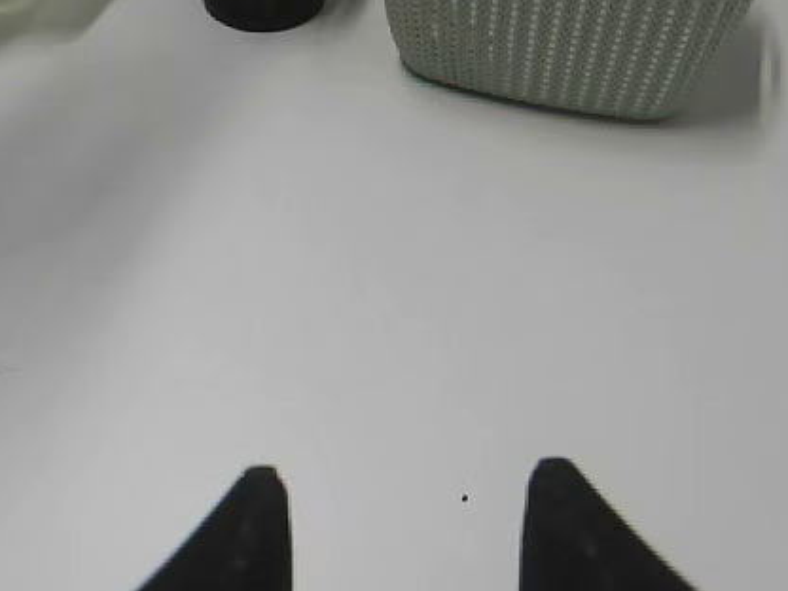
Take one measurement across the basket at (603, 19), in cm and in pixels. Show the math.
Real span ~ 17.8 cm
Opposite edges: (389, 21), (737, 21)
Apparent span = 737 - 389 = 348 px
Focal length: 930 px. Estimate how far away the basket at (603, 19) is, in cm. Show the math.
Distance = focal length * real span / apparent span = 930 * 17.8 / 348 = 47.6 cm
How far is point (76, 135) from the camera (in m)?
0.490
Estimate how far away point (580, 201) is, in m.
0.471
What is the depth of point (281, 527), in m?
0.106
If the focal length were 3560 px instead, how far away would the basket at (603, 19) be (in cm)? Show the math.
Distance = focal length * real span / apparent span = 3560 * 17.8 / 348 = 182.1 cm
